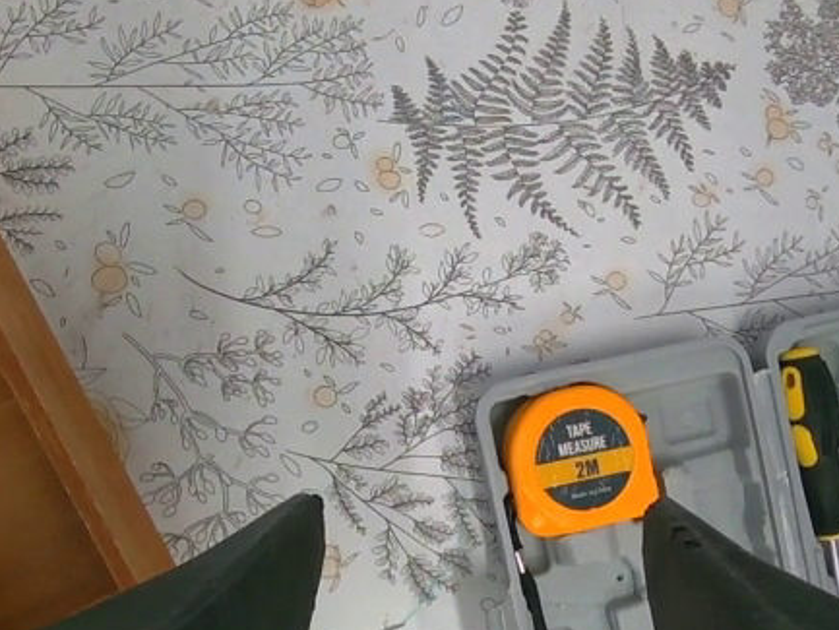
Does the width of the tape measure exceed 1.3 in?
yes
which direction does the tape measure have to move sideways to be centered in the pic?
left
